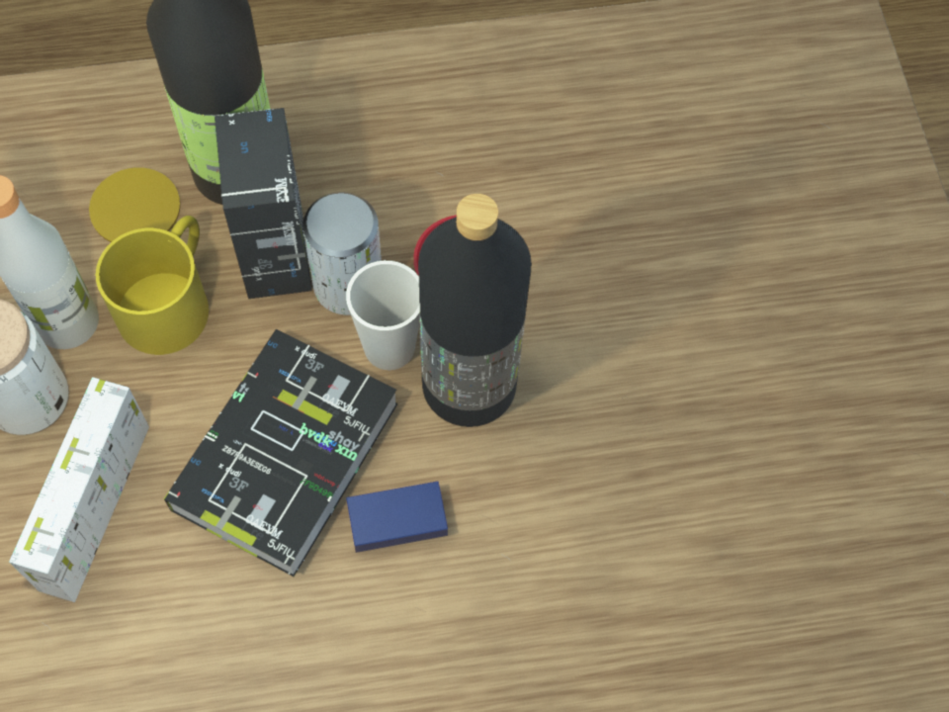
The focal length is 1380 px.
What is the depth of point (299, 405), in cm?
122.8
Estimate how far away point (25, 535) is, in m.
1.113
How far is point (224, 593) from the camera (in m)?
1.190
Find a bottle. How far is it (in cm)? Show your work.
Location: (473, 313)
Opposite edges: (419, 310), (525, 310)
Size in pixels = 525 - 419 = 106 px
Actual size ~ 8.4 cm
Depth = focal length * actual size / size in pixels = 1380 * 8.4 / 106 = 109.4 cm
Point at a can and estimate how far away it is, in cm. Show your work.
Location: (339, 244)
Opposite edges: (309, 259), (380, 247)
Size in pixels = sqrt((380 - 309)**2 + (259 - 247)**2) = 72 px
Actual size ~ 6.4 cm
Depth = focal length * actual size / size in pixels = 1380 * 6.4 / 72 = 122.7 cm
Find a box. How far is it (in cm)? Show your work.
Location: (396, 516)
Opposite edges: (351, 525), (443, 508)
Size in pixels = sqrt((443 - 351)**2 + (525 - 508)**2) = 94 px
Actual size ~ 8.1 cm
Depth = focal length * actual size / size in pixels = 1380 * 8.1 / 94 = 118.9 cm
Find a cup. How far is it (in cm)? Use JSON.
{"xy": [386, 307], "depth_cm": 126.8}
